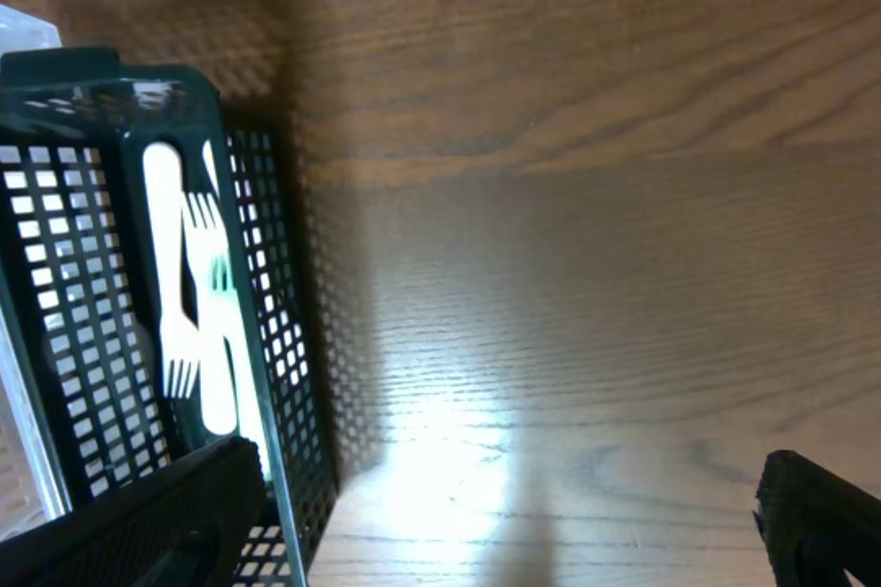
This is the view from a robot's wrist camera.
Distance the end effector must still advance to come level with the basket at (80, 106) in m? No need to be exact. Answer in a sentence.
=> The axial distance from the jaws to the basket is 0.20 metres.
How far should you strafe to line up with the basket in m? No need to be exact. Answer in a sentence.
=> The lateral offset of the basket from the gripper fingertips is 0.21 metres to the left.
